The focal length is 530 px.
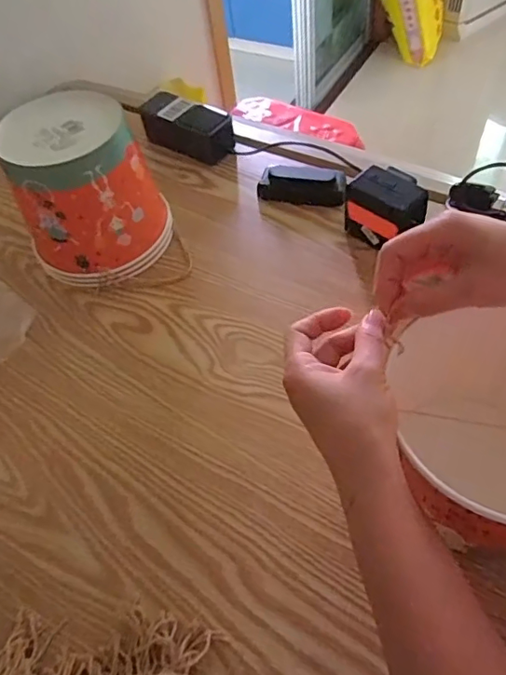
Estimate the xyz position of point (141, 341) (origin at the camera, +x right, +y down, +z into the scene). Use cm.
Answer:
(-11.4, 0.4, 54.3)

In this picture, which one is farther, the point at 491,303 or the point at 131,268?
the point at 131,268

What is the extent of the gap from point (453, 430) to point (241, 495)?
18.9 cm

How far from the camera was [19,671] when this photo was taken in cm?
36.2

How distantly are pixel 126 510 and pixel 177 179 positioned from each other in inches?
17.02

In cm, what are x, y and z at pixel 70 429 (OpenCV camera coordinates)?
(-16.7, 8.5, 48.9)

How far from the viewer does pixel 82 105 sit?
546mm

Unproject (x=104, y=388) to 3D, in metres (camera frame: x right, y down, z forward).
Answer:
(-0.143, 0.049, 0.513)

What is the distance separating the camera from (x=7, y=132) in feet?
1.693

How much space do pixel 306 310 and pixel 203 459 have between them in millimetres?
185

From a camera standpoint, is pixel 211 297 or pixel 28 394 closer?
pixel 28 394

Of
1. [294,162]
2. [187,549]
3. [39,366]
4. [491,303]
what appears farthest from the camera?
[294,162]

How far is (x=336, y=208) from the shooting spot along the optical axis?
63.0cm

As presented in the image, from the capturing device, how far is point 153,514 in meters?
0.439

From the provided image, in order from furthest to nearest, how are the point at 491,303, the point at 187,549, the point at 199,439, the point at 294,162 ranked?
the point at 294,162
the point at 199,439
the point at 187,549
the point at 491,303

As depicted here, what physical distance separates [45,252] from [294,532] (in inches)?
15.18

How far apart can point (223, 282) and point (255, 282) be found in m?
0.036

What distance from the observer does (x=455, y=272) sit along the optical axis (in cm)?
33.6

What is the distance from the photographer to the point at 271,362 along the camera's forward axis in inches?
20.17

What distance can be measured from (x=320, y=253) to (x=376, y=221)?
72 mm

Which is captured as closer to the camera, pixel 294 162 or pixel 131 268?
pixel 131 268

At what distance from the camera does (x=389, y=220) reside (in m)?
0.535

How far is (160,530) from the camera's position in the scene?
43.0 cm
